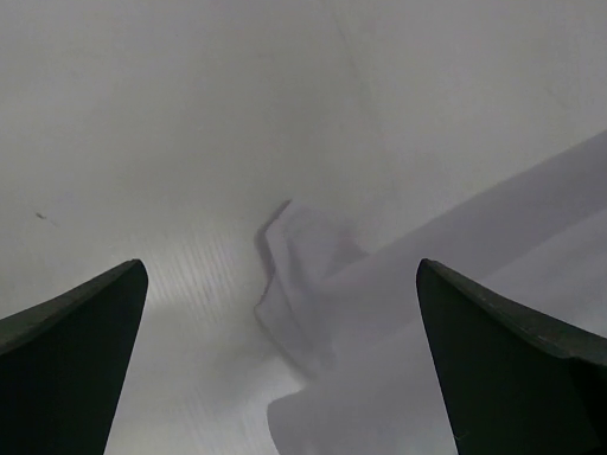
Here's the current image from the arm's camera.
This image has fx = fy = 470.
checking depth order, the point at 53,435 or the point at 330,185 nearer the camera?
The point at 53,435.
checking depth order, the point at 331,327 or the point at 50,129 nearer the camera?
The point at 50,129.
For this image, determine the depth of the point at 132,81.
360 millimeters.
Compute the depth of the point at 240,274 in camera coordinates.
372 millimeters.
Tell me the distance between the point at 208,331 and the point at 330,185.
165 millimeters.
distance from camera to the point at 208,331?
355 millimeters.
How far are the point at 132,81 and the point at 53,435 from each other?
323 millimeters.
